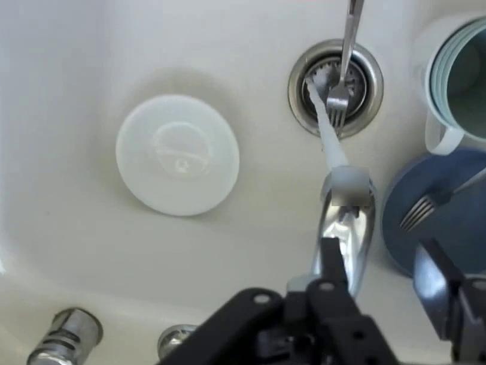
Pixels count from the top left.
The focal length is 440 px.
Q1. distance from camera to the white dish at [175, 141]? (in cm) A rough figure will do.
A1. approx. 50cm

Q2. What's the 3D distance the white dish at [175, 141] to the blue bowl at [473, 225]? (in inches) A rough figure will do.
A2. approx. 15in

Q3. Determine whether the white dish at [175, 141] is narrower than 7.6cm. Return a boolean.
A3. false

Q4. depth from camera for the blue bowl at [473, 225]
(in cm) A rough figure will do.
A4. approx. 55cm

